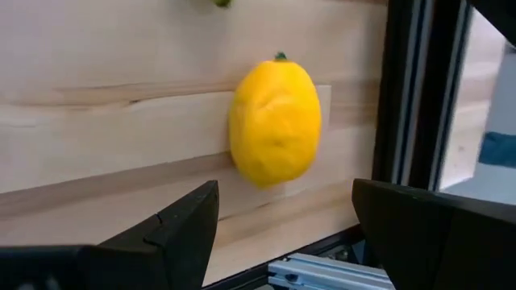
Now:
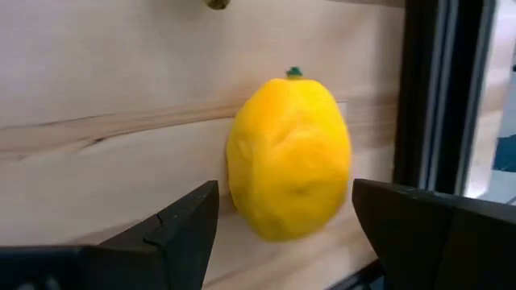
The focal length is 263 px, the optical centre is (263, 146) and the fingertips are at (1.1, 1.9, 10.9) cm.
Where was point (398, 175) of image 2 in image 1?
[377, 152]
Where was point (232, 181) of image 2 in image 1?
[231, 138]
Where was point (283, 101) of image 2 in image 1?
[268, 78]
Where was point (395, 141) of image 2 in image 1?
[376, 121]
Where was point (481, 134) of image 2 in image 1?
[461, 121]
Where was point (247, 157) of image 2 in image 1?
[240, 119]
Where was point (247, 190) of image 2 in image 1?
[239, 142]
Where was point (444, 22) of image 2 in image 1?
[419, 19]
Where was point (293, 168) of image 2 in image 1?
[273, 126]
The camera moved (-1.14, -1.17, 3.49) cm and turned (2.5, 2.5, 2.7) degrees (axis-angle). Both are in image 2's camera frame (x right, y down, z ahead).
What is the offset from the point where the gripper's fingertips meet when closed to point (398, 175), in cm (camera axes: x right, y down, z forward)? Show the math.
Match in image 1: (377, 152)
Lens distortion: small
Without the rotation = (377, 152) rotated by (-2.5, -2.5, -2.7) degrees = (364, 158)
Parallax in x = 364 - 398 = -34 px
Pixels from centre = 364 - 263 = 101 px
Depth = (focal length · move right - pixels from centre · move ahead) / parallax = (263 · (-1.14) - 101 · 3.49) / (-34) = (-299.82 - 352.49) / (-34) = -652.31 / (-34) = 19.2 cm
Right of the camera = (x - centre x) · depth / focal length = (398 - 263) · 19.2 / 263 = 9.9 cm
Down from the camera = (y - centre y) · depth / focal length = (175 - 146) · 19.2 / 263 = 2.1 cm
From the fingertips = (right, down, depth) - fingertips = (9.9, 2.1, 19.2) - (1.1, 1.9, 10.9) = (8.8, 0.2, 8.3) cm
Between the fingers? no
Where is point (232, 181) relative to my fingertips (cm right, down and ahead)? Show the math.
Match in image 1: (231, 138)
Lens distortion: small
Without the rotation = (231, 138) rotated by (-2.5, -2.5, -2.7) degrees = (219, 151)
Parallax in y = 151 - 181 = -30 px
Pixels from centre = 151 - 146 = 5 px
Depth = (focal length · move down - pixels from centre · move ahead) / parallax = (263 · (-1.17) - 5 · 3.49) / (-30) = (-307.71 - 17.45) / (-30) = -325.16 / (-30) = 10.8 cm
Right of the camera = (x - centre x) · depth / focal length = (232 - 263) · 10.8 / 263 = -1.3 cm
Down from the camera = (y - centre y) · depth / focal length = (181 - 146) · 10.8 / 263 = 1.4 cm
From the fingertips = (right, down, depth) - fingertips = (-1.3, 1.4, 10.8) - (1.1, 1.9, 10.9) = (-2.4, -0.5, -0.1) cm
Between the fingers? maybe
